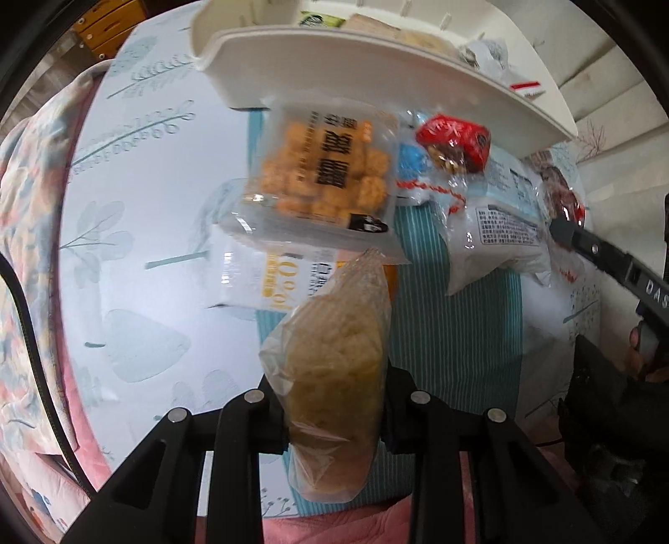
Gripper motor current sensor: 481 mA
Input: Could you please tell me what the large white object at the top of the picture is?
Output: It is a white plastic bin with a few packages inside.
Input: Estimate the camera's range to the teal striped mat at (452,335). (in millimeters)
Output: 182 millimetres.
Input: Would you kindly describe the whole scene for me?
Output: A black gripper reaches over a table covered with a pale, leaf-patterned cloth and a teal striped strip. Several packaged snacks lie on the table next to a white plastic bin that holds a few more packages. Patterned and pink fabric can be seen around the left and lower edges, with wooden drawers in the top left corner.
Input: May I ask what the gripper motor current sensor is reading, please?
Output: The gripper motor current sensor reads 481 mA.
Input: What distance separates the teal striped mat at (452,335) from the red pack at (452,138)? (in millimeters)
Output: 140 millimetres.
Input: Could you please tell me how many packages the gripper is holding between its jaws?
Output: Just one.
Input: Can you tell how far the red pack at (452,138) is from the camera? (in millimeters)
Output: 118 millimetres.
